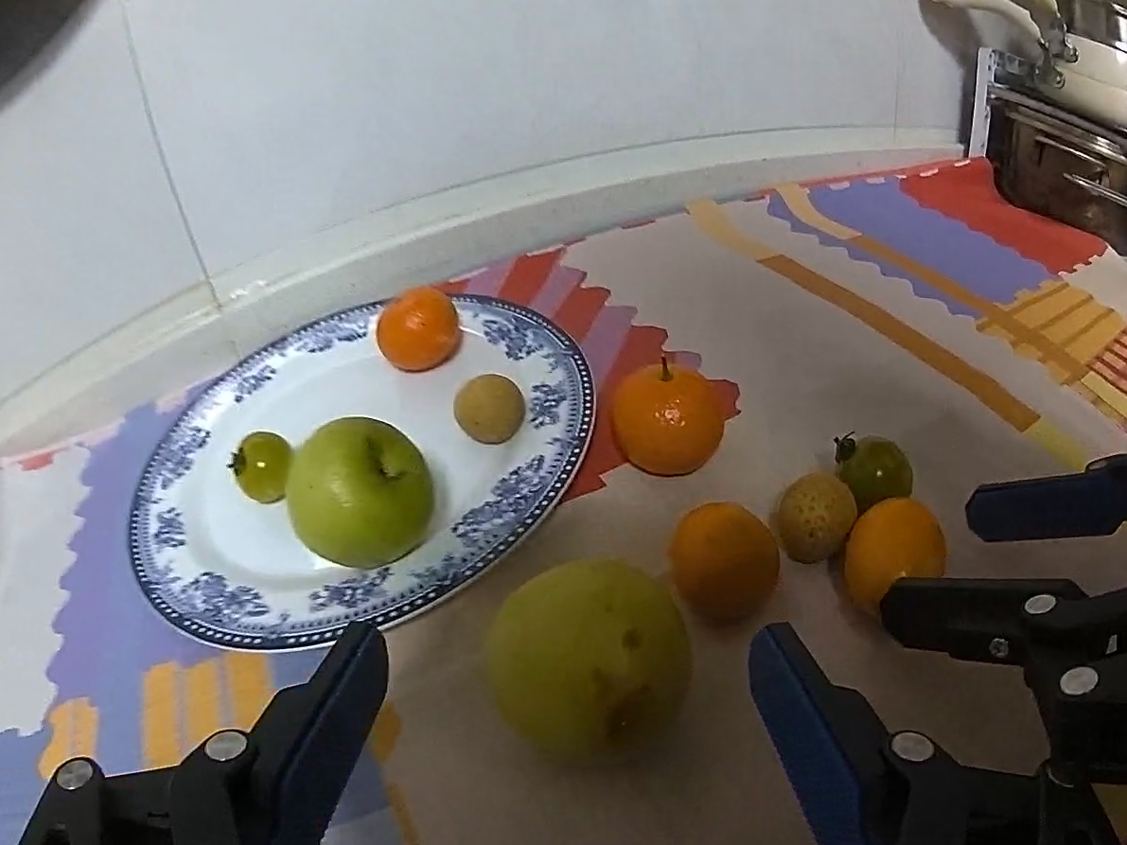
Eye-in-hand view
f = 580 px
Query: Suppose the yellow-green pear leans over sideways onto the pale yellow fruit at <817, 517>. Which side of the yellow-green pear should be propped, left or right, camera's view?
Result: Right.
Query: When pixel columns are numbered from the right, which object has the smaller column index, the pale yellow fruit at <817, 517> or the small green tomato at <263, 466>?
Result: The pale yellow fruit.
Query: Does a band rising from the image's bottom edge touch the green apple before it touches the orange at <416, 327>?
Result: Yes.
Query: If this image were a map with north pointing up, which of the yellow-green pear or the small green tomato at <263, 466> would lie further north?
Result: The small green tomato.
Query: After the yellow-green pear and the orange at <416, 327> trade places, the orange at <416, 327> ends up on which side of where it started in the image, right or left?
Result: Right.
